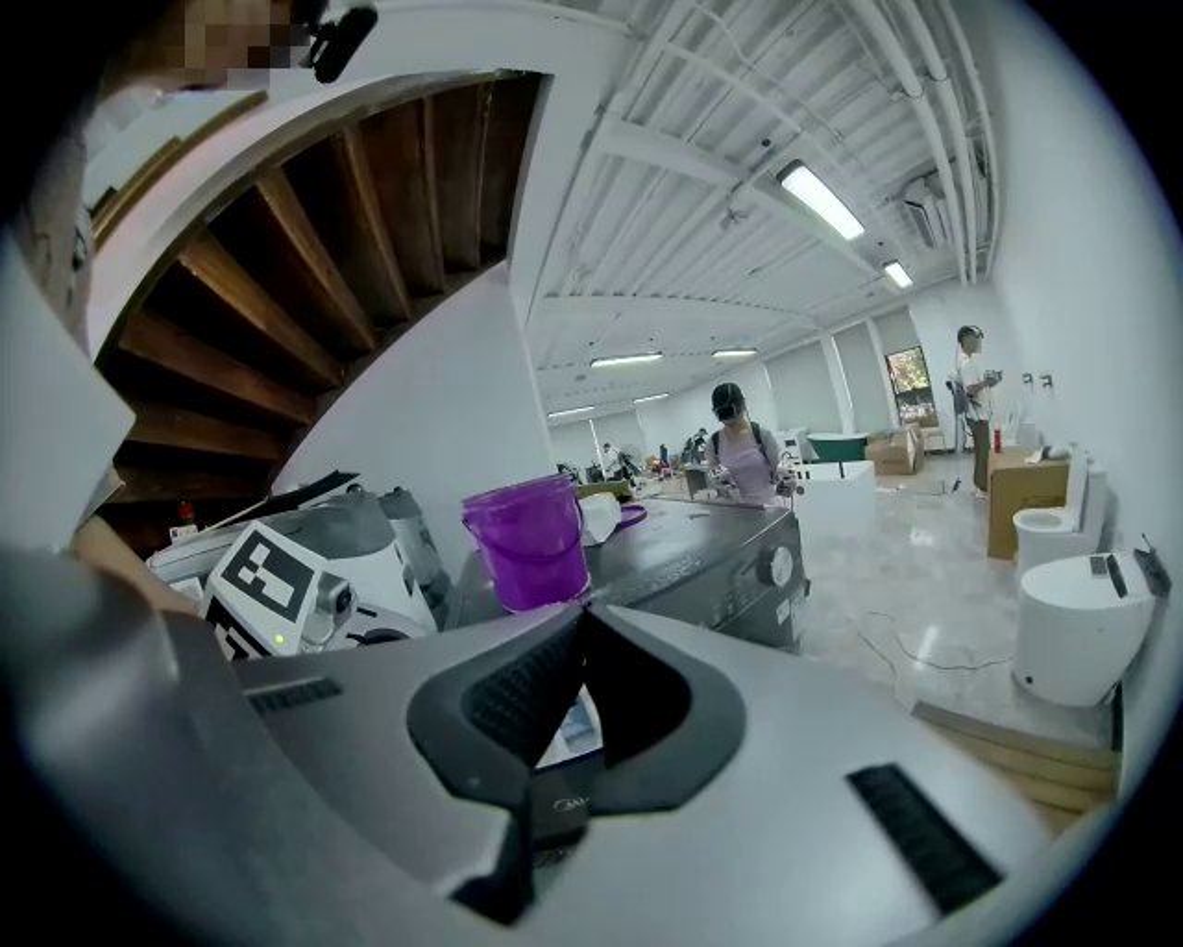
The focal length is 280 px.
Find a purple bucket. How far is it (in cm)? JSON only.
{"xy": [529, 539], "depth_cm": 33.4}
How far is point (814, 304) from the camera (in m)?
3.35
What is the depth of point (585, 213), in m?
1.49
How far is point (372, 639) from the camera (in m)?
0.16
